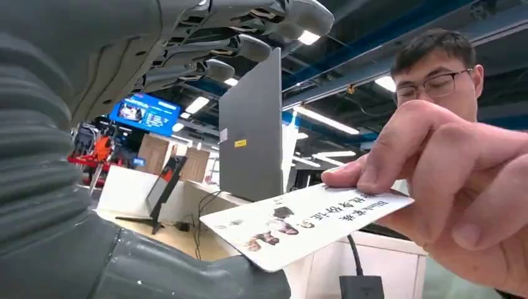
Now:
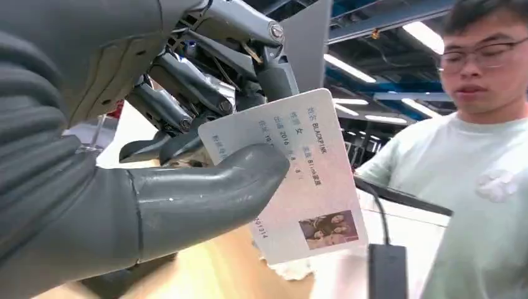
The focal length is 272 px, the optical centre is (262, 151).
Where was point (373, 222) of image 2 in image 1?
[345, 254]
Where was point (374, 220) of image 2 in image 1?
[346, 251]
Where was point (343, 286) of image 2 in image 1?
out of view
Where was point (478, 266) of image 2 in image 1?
out of view
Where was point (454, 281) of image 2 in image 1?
out of view
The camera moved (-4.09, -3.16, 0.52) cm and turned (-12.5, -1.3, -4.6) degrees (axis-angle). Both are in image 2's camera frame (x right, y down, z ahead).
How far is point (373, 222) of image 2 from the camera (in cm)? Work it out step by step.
Same point in image 1: (345, 254)
Lens distortion: small
With the camera's turn undone = (345, 254) rotated by (12.5, 1.3, 4.6) degrees = (341, 197)
Disparity in x = 341 − 373 = -32 px
Pixels from centre = 341 − 262 = 79 px
Depth = (focal length × move right − pixels from centre × move ahead) ÷ disparity = (272 × (-4.09) − 79 × 0.52) ÷ (-32) = (-1112.48 − 41.08) ÷ (-32) = -1153.56 ÷ (-32) = 36.0 cm
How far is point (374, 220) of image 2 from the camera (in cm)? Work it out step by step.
Same point in image 1: (346, 251)
Lens distortion: small
With the camera's turn undone = (346, 251) rotated by (12.5, 1.3, 4.6) degrees = (342, 194)
Disparity in x = 342 − 374 = -32 px
Pixels from centre = 342 − 262 = 80 px
Depth = (focal length × move right − pixels from centre × move ahead) ÷ disparity = (272 × (-4.09) − 80 × 0.52) ÷ (-32) = (-1112.48 − 41.6) ÷ (-32) = -1154.08 ÷ (-32) = 36.1 cm
